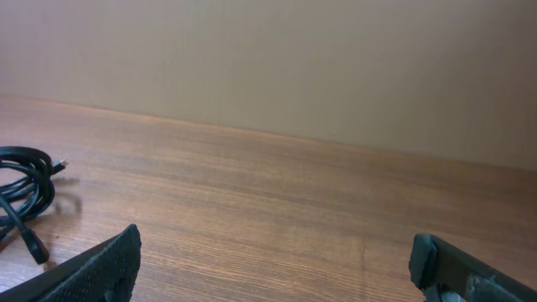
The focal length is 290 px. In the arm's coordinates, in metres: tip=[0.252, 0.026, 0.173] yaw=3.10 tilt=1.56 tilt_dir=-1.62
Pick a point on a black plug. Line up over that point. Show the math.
Black plug: pixel (36, 247)
Spot straight below the gripper: below the image
Gap right in the image ≈ -0.229 m
Gap up in the image ≈ 0.139 m
Image right, in the arm's axes = (cos(yaw), sin(yaw)) = (cos(3.10), sin(3.10)) = (-0.999, 0.042)
Image up, in the arm's axes = (-sin(yaw), cos(yaw)) = (-0.042, -0.999)
Move = gap right · image right + gap up · image up = -0.229 · (-0.999, 0.042) + 0.139 · (-0.042, -0.999) = (0.223, -0.148) m
New position = tip + move = (0.252, 0.026) + (0.223, -0.148) = (0.475, -0.122) m
Length of the move = √(0.223² + (-0.148)²) = 0.268 m
Lined up to begin with (within 0.02 m)? 0.268 ≥ 0.02, so no
